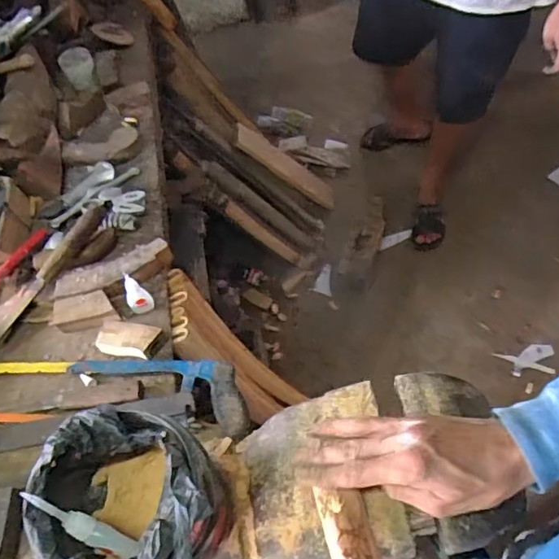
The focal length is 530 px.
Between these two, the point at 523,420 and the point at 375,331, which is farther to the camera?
the point at 375,331

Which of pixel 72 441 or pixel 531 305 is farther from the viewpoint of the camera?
pixel 531 305

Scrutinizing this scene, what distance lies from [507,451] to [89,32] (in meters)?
1.211

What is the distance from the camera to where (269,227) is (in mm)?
1693

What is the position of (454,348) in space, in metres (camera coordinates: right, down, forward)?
(0.521, 0.209, 1.551)

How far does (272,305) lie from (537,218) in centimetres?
102.0

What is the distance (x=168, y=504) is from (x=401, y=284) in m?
1.386

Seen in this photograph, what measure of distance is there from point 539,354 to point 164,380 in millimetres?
1216

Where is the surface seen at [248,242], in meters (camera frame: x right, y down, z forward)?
(-0.093, -0.106, 1.665)

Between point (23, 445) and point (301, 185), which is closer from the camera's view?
point (23, 445)

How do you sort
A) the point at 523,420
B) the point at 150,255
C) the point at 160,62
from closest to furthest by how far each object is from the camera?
the point at 523,420
the point at 150,255
the point at 160,62

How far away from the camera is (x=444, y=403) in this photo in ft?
1.469

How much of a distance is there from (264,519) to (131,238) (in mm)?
604

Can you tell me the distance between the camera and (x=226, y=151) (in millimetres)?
1630

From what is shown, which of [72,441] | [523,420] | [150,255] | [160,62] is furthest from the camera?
[160,62]

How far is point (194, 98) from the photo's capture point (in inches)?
60.73

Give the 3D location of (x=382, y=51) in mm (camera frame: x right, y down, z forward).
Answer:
(280, -609, 1513)

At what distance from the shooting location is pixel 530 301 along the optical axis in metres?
1.682

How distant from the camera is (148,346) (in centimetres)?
75.6

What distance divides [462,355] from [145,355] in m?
1.078

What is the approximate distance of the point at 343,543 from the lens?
0.357 meters

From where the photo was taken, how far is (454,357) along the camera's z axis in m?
1.545

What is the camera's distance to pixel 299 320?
1.653 m
